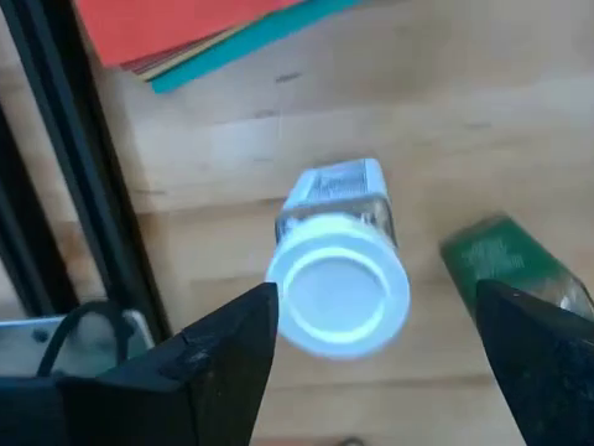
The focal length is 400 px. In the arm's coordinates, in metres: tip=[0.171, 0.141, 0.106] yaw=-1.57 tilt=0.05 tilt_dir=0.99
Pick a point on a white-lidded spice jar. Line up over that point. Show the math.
White-lidded spice jar: at (335, 295)
Where the gripper would land: (371, 284)
Error right in the picture ≈ -0.010 m
Error up in the picture ≈ -0.003 m
Picture right, in the arm's axes = (cos(yaw), sin(yaw)) = (cos(-1.57), sin(-1.57)) = (0.001, -1.000)
Picture up, in the arm's axes = (-sin(yaw), cos(yaw)) = (1.000, 0.001)
Move = error right * picture right + error up * picture up = -0.010 * (0.001, -1.000) + (-0.003) * (1.000, 0.001) = (-0.003, 0.010) m
New position = tip + move = (0.171, 0.141) + (-0.003, 0.010) = (0.168, 0.151) m
Length of the move = sqrt((-0.003)^2 + 0.010^2) = 0.010 m
Lined up already (within 0.02 m)? 0.010 < 0.02, so yes
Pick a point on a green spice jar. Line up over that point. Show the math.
Green spice jar: at (509, 262)
Where the gripper would land: (371, 284)
Error right in the picture ≈ 0.062 m
Error up in the picture ≈ -0.016 m (as if seen from straight overhead; perspective puts the point's pixel above the landing spot)
Picture right, in the arm's axes = (cos(yaw), sin(yaw)) = (cos(-1.57), sin(-1.57)) = (0.001, -1.000)
Picture up, in the arm's axes = (-sin(yaw), cos(yaw)) = (1.000, 0.001)
Move = error right * picture right + error up * picture up = 0.062 * (0.001, -1.000) + (-0.016) * (1.000, 0.001) = (-0.016, -0.062) m
New position = tip + move = (0.171, 0.141) + (-0.016, -0.062) = (0.155, 0.079) m
Length of the move = sqrt((-0.016)^2 + (-0.062)^2) = 0.064 m
Lined up already (within 0.02 m)? 0.064 >= 0.02, so no
